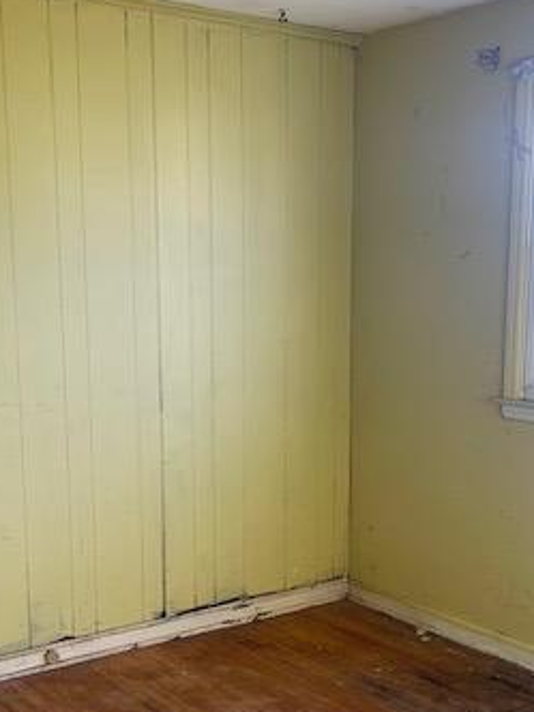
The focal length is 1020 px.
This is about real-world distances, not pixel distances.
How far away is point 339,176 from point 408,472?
4.22 feet

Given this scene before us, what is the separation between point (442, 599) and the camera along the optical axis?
4.12m

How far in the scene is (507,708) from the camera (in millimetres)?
3394

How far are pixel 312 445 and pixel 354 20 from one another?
171 cm

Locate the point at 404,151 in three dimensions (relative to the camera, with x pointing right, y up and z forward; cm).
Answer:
(55, 81, 423)

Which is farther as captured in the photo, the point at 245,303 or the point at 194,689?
the point at 245,303

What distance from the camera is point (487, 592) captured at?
3934 mm

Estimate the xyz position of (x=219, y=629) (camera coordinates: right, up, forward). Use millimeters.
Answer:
(-196, -1138, 4132)

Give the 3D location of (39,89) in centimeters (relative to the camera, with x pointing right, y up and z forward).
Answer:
(-78, 91, 357)

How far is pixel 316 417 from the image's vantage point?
4432 millimetres

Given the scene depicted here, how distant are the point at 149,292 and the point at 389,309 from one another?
41.6 inches

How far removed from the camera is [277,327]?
14.0ft

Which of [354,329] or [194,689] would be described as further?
[354,329]

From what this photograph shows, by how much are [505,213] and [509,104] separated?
1.25 ft

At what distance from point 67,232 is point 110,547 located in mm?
1189

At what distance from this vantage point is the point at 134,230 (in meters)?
3.83

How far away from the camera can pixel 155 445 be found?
394cm

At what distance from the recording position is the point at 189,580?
407 cm

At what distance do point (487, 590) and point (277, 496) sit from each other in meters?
0.96

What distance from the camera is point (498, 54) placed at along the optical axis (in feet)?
12.5
